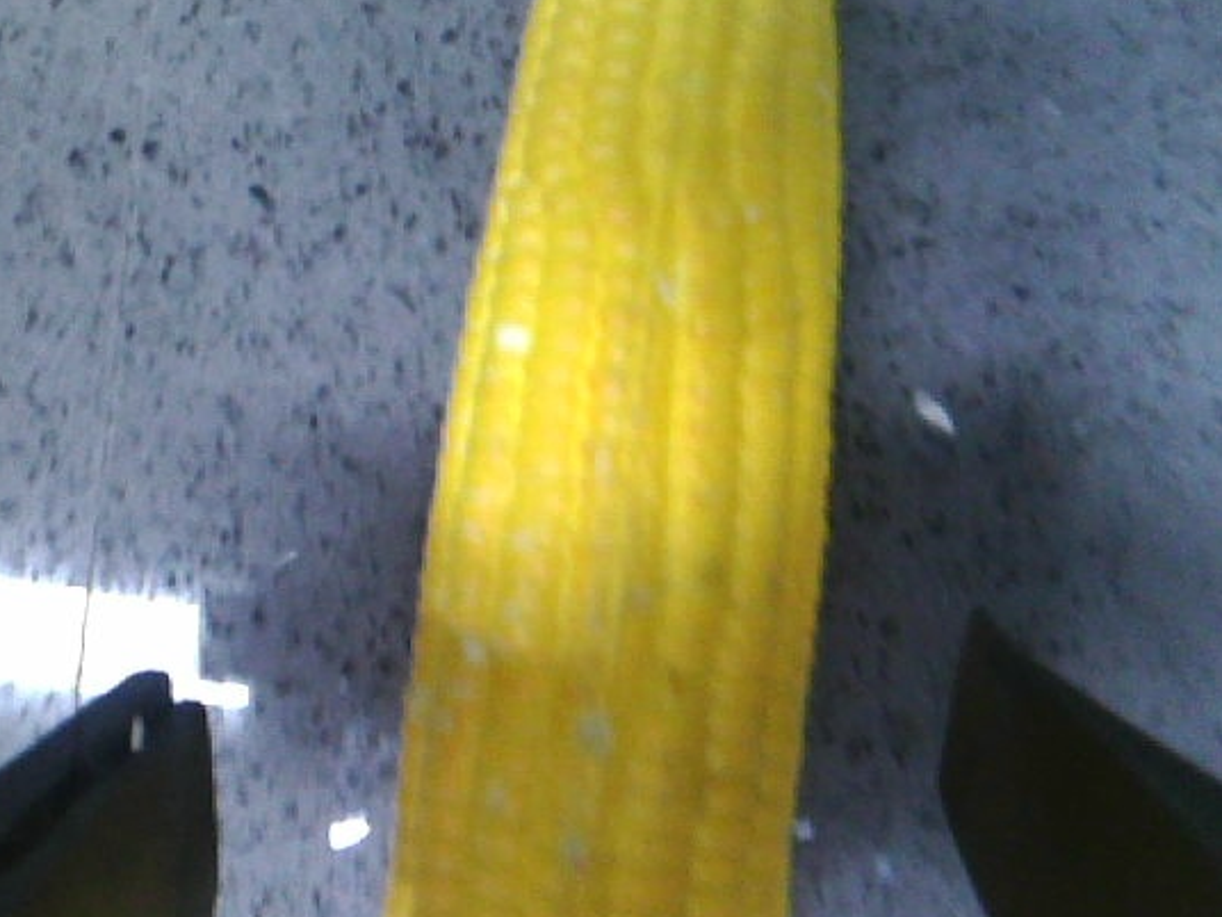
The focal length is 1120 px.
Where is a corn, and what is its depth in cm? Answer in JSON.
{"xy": [616, 621], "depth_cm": 12.5}
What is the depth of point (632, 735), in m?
0.12
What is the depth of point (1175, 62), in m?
0.17
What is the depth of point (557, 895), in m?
0.12
